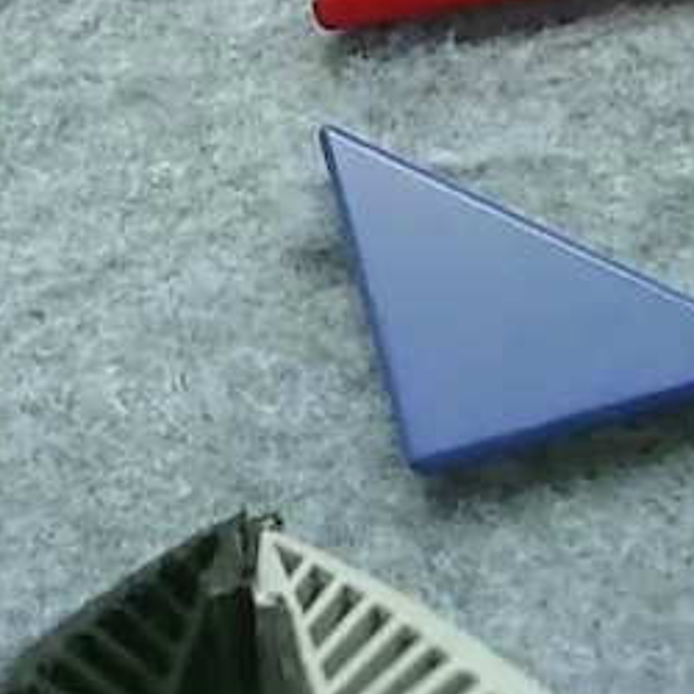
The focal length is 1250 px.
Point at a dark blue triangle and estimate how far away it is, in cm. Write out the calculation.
Position in the image: (520, 340)
Endpoints: (454, 465), (562, 240)
Apparent size = √((562 - 454)² + (465 - 240)²) = 250 px
Physical size ≈ 3.0 cm
Depth = focal length · physical size / apparent size = 1250 · 3.0 / 250 = 15.0 cm
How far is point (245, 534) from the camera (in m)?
0.134
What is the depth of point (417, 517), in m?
0.156
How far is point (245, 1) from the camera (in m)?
0.181
